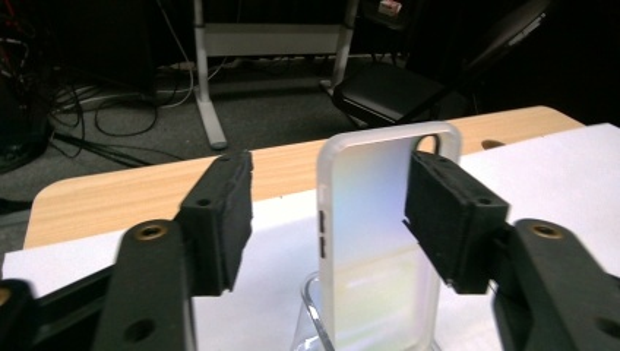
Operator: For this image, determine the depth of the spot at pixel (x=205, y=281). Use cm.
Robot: 7.9cm
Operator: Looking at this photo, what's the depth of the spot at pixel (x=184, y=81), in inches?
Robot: 67.8in
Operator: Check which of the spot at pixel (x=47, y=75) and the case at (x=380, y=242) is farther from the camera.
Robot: The spot at pixel (x=47, y=75)
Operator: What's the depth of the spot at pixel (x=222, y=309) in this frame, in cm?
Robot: 20.8cm
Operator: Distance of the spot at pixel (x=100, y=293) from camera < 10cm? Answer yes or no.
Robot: Yes
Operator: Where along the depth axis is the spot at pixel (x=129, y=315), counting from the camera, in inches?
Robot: 2.0in
